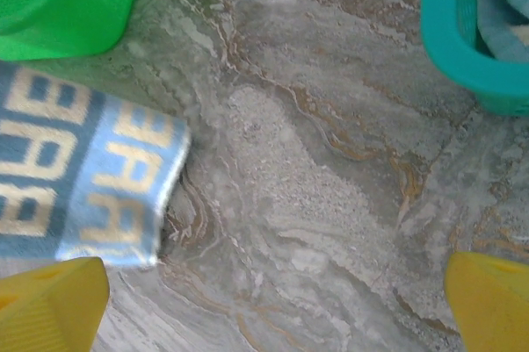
Prompt: Sweeping your eyes across from the left edge, would the striped towel at <78, 168> be seen before or after the midpoint?
A) after B) before
Response: B)

Prompt: Would turning the camera to the right make the striped towel at <78, 168> drift toward the edge of the frame?
A) no B) yes
Response: B)

